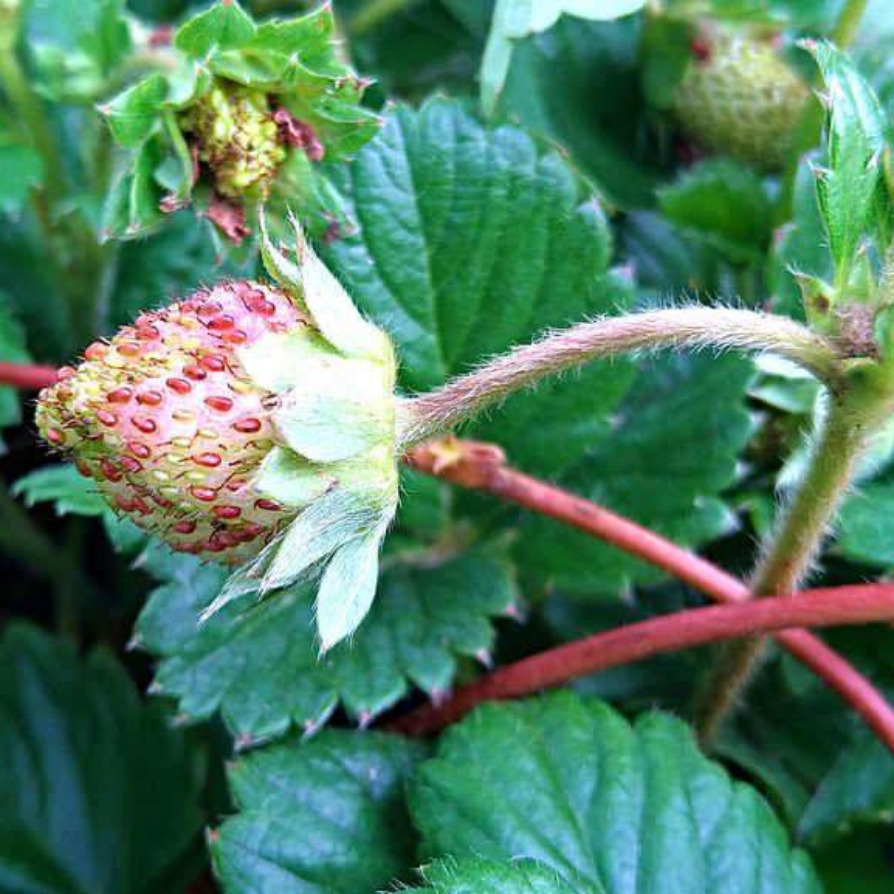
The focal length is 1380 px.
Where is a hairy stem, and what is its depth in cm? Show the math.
Location: (606, 344)
Edges: (400, 405), (814, 332)
Size in pixels = √((814 - 400)² + (405 - 332)²) = 420 px
True size ≈ 2.7 cm
Distance = focal length × true size / size in pixels = 1380 × 2.7 / 420 = 8.9 cm
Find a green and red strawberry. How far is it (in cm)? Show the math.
Location: (248, 434)
Edges: (115, 335), (385, 532)
Size in pixels = √((385 - 115)² + (532 - 335)²) = 334 px
True size ≈ 2.1 cm
Distance = focal length × true size / size in pixels = 1380 × 2.1 / 334 = 8.7 cm
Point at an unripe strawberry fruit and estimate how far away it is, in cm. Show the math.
Location: (178, 422)
Edges: (175, 549), (182, 301)
Size in pixels = √((182 - 175)² + (549 - 301)²) = 248 px
True size ≈ 1.6 cm
Distance = focal length × true size / size in pixels = 1380 × 1.6 / 248 = 8.9 cm
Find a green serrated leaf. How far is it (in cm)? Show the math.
Location: (288, 656)
Edges: (141, 646), (513, 609)
Size in pixels = √((513 - 141)² + (646 - 609)²) = 374 px
True size ≈ 2.9 cm
Distance = focal length × true size / size in pixels = 1380 × 2.9 / 374 = 10.7 cm
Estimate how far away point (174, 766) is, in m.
0.135
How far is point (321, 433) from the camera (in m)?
0.086
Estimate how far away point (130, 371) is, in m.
0.088
